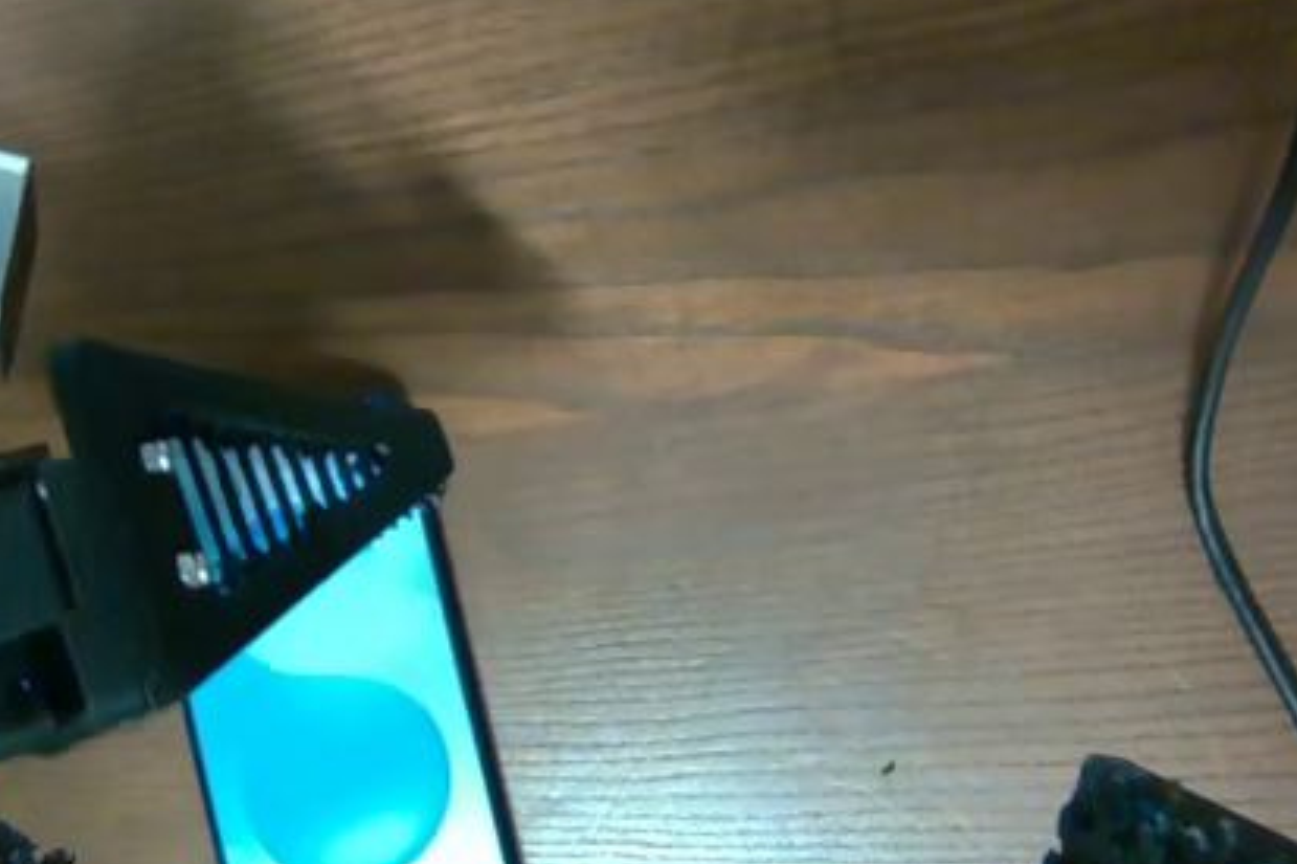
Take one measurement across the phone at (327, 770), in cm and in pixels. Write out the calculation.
Actual size ≈ 8.2 cm
Opposite edges: (205, 799), (489, 732)
Apparent size = √((489 - 205)² + (799 - 732)²) = 292 px
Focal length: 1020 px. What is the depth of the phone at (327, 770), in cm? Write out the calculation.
Depth = focal length × actual size / apparent size = 1020 × 8.2 / 292 = 28.6 cm
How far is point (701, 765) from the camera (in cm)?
27.1
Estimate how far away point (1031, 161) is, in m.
0.25
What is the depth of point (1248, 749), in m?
0.23
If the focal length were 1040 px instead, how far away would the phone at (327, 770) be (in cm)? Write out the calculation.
Depth = focal length × actual size / apparent size = 1040 × 8.2 / 292 = 29.2 cm
